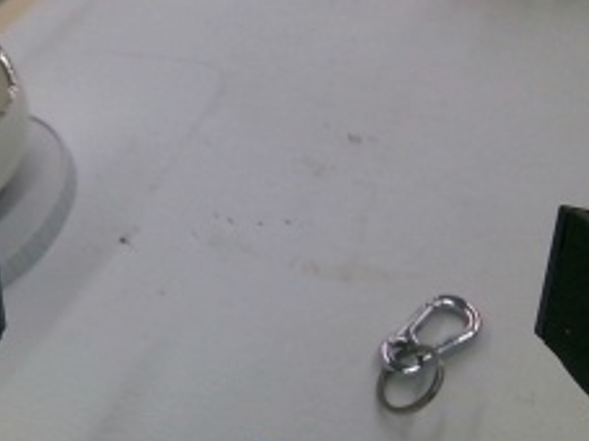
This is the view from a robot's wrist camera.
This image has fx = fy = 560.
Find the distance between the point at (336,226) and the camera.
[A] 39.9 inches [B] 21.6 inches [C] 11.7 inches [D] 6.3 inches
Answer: C
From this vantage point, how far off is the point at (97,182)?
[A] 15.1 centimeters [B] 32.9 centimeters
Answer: B
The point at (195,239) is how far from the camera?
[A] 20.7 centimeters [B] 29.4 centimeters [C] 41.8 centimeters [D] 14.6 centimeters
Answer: B
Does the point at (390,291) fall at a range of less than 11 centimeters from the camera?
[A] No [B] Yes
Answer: A
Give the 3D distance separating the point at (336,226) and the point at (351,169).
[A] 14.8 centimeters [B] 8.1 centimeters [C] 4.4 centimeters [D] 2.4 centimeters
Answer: C
